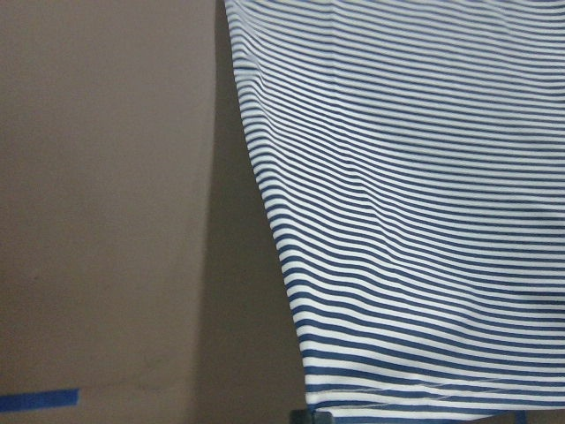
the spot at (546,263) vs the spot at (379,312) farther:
spot at (546,263)
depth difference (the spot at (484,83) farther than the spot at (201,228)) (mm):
71
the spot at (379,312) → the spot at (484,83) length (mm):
227
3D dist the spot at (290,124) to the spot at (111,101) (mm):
123
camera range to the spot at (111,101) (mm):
276
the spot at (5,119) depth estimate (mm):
261
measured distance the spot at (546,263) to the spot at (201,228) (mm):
252
